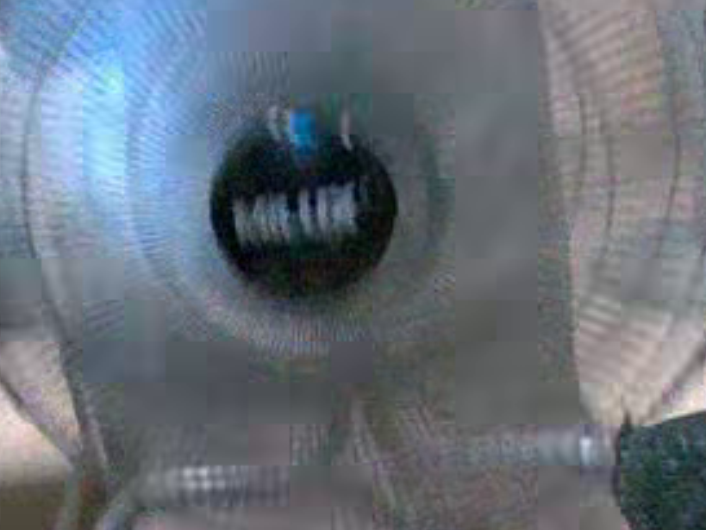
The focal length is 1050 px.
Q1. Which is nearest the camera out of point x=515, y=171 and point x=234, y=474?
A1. point x=515, y=171

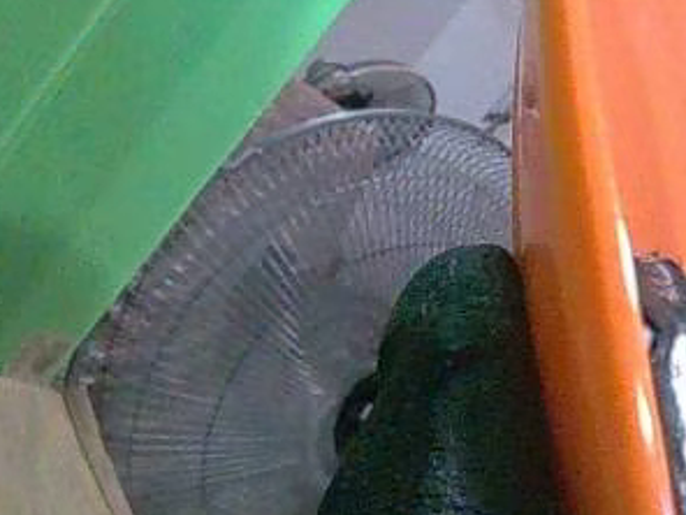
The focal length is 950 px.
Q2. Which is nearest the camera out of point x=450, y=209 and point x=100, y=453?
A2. point x=100, y=453

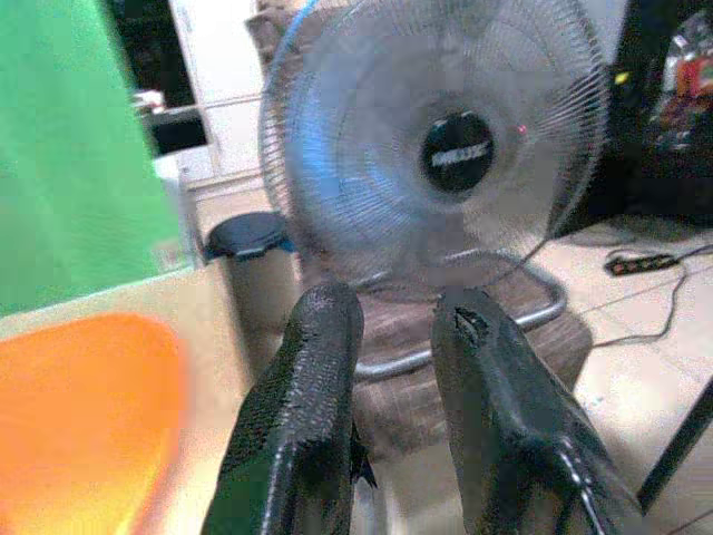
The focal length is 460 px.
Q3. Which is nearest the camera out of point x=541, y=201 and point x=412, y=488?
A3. point x=541, y=201

